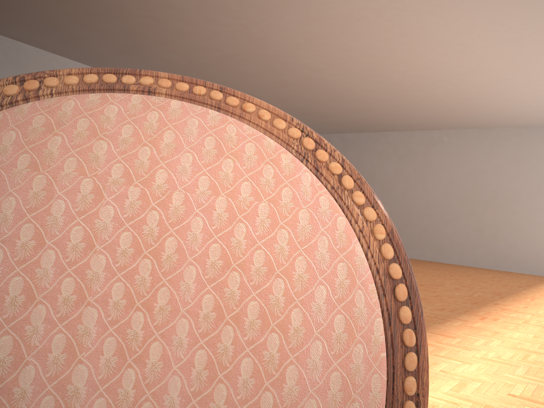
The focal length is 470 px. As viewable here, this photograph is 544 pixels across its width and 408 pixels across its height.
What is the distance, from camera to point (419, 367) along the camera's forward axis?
289 mm

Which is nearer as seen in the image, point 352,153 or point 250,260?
point 250,260

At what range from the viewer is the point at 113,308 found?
0.27m

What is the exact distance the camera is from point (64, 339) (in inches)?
10.3

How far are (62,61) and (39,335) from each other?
11.9m

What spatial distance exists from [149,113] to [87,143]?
0.14 ft

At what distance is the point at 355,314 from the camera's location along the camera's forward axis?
28 centimetres

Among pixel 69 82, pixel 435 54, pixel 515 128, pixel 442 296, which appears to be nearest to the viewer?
pixel 69 82

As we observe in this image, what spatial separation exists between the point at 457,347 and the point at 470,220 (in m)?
11.0

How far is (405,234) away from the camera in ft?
48.4

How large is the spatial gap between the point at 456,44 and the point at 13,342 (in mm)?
8685

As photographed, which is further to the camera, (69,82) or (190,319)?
(69,82)

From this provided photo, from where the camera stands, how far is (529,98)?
10.3m

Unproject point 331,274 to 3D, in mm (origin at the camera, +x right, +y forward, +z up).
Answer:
(36, 283, -39)

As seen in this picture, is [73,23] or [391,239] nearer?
[391,239]

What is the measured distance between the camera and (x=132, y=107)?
1.00 ft

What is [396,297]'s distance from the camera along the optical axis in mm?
297

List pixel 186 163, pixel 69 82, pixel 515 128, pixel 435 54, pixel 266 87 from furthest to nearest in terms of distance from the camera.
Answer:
pixel 515 128
pixel 266 87
pixel 435 54
pixel 69 82
pixel 186 163

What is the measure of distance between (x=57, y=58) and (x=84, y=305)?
1181 centimetres

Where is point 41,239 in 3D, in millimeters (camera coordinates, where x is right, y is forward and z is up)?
(-129, 265, -17)

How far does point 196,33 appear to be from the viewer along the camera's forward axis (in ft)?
27.7

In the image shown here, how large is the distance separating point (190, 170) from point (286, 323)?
11cm

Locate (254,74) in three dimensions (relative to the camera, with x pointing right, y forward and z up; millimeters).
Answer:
(-387, 10567, 3030)
